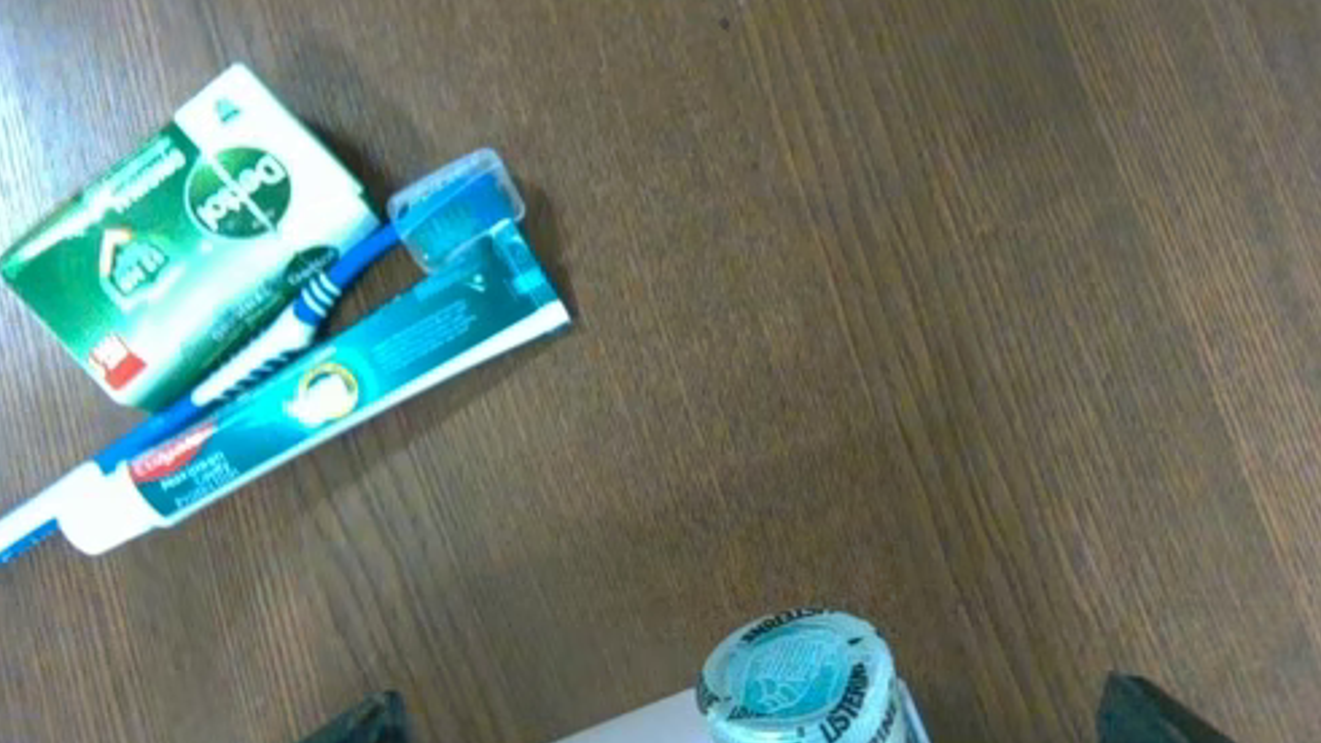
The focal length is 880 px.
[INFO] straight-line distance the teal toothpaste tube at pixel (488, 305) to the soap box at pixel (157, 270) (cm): 8.6
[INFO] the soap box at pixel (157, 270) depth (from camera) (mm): 232
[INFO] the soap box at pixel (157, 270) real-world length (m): 0.086
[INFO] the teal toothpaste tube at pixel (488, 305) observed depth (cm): 25.5
